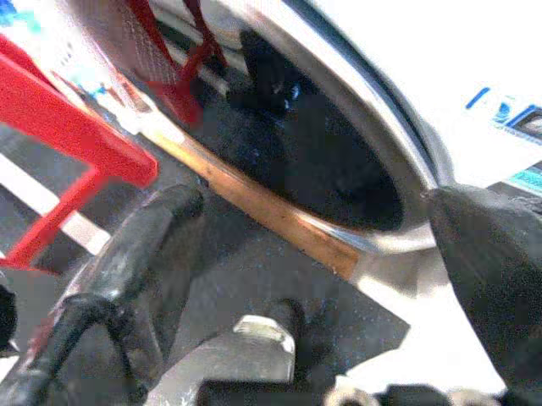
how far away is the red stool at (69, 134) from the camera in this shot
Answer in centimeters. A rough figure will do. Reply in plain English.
The z-distance from the camera to the red stool at (69, 134) is 49 cm.
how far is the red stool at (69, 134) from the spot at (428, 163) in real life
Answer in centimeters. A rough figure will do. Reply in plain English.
Straight-line distance, the spot at (428, 163) to the red stool at (69, 134): 48 cm.
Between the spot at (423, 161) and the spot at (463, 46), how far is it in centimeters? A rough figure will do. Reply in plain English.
The spot at (463, 46) and the spot at (423, 161) sit about 9 cm from each other.
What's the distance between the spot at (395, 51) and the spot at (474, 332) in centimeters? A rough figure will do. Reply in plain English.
Going straight from the spot at (395, 51) to the spot at (474, 332) covers 13 cm.
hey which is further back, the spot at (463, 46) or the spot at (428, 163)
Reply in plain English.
Between the spot at (428, 163) and the spot at (463, 46), the one that lies farther from the camera is the spot at (428, 163).
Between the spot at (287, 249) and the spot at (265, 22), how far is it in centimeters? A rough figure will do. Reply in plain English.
The distance separating the spot at (265, 22) and the spot at (287, 249) is roughly 50 cm.
